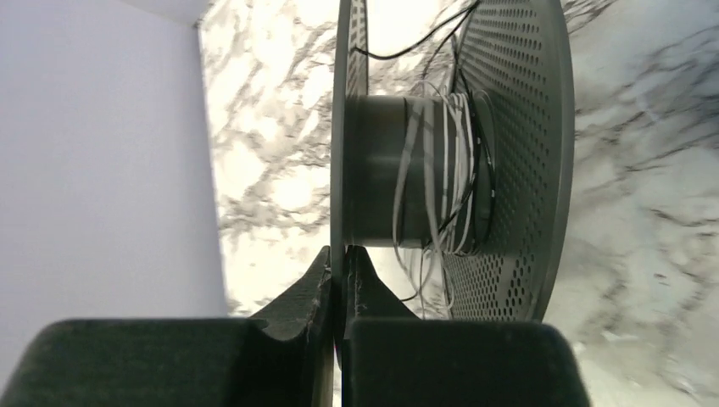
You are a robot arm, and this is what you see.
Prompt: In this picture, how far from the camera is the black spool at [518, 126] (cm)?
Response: roughly 13 centimeters

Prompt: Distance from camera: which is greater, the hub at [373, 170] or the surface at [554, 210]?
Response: the hub at [373, 170]

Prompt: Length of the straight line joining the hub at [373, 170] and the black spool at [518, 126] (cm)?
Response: roughly 6 centimeters

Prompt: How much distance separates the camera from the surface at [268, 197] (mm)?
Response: roughly 473 millimeters

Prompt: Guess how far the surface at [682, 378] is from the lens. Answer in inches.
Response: roughly 8 inches

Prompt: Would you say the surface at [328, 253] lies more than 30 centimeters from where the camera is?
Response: no

